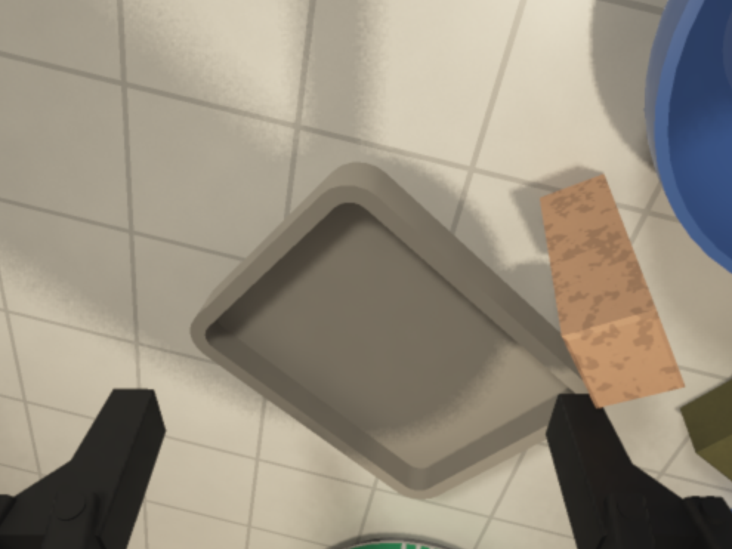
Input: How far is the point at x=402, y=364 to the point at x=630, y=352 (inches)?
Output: 3.6
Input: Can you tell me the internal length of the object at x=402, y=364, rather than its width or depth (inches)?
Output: 3.7
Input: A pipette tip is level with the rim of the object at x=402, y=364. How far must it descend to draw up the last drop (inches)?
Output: 0.4
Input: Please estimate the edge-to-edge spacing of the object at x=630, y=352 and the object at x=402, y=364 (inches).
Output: 0.7
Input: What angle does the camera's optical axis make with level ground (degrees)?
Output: 54
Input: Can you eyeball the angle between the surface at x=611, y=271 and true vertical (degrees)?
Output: 0
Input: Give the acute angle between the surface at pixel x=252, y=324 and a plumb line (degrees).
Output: 90
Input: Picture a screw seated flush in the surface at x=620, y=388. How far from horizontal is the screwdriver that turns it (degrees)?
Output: 90
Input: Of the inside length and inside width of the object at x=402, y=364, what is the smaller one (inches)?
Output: 2.8
